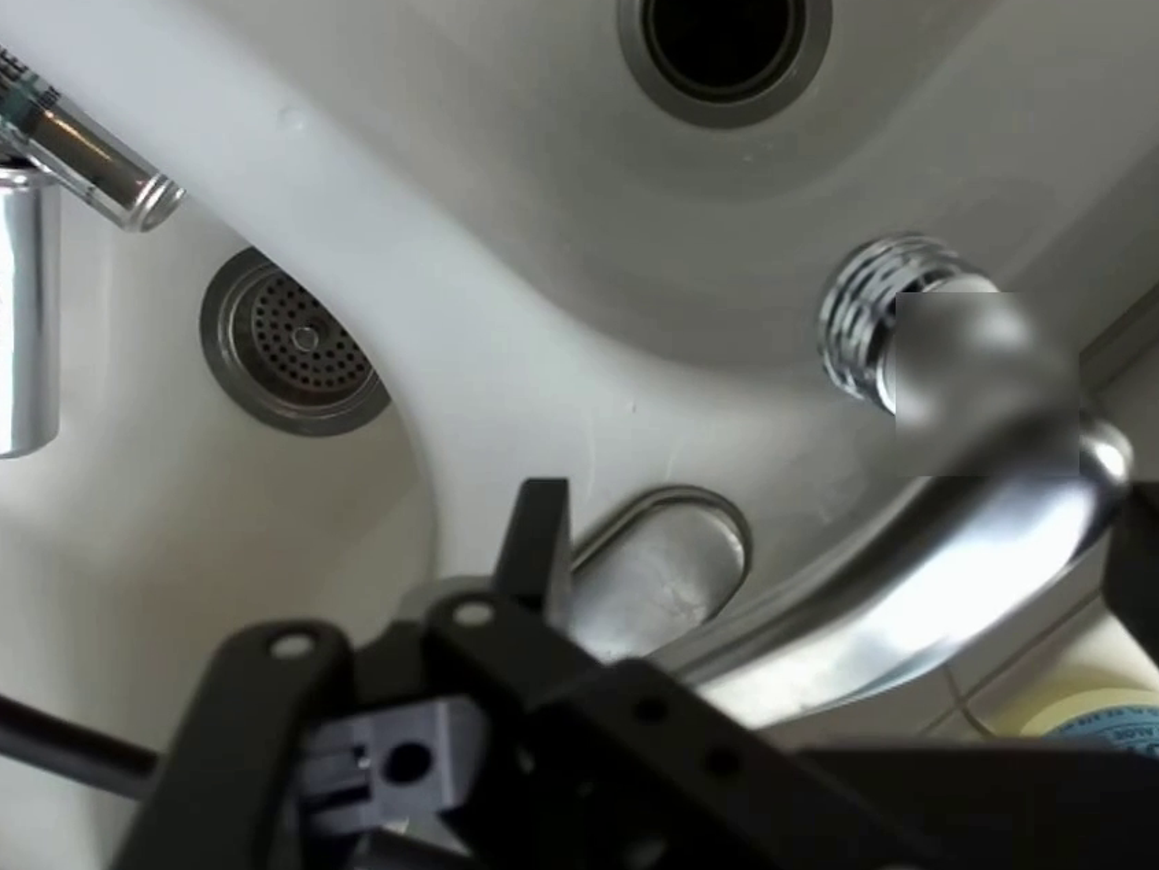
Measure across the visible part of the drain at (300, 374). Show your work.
Real size ~ 11.1 cm
Endpoints: (210, 284), (355, 429)
Apparent size = sqrt((355 - 210)**2 + (429 - 284)**2) = 205 px
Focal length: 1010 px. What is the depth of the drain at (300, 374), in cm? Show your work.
Distance = focal length * real size / apparent size = 1010 * 11.1 / 205 = 54.7 cm
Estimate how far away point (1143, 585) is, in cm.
15.0
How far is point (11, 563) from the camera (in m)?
0.567
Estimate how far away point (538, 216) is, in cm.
48.8
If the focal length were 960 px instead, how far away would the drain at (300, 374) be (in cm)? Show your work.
Distance = focal length * real size / apparent size = 960 * 11.1 / 205 = 52.0 cm
